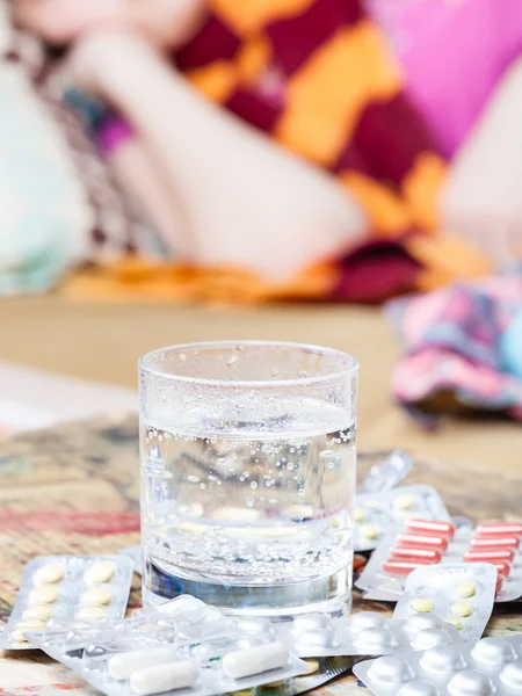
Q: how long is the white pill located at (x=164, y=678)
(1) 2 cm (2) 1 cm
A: 1
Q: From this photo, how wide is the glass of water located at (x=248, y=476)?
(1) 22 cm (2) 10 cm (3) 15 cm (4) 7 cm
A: 4
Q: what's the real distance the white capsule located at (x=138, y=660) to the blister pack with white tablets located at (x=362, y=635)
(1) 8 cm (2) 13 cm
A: 1
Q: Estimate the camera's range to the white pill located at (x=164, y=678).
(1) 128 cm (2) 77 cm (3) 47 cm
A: 3
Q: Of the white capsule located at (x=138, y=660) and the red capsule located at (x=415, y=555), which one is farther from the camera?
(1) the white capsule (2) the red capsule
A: 2
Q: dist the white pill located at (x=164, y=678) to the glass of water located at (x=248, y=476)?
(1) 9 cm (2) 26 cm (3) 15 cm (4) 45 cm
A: 1
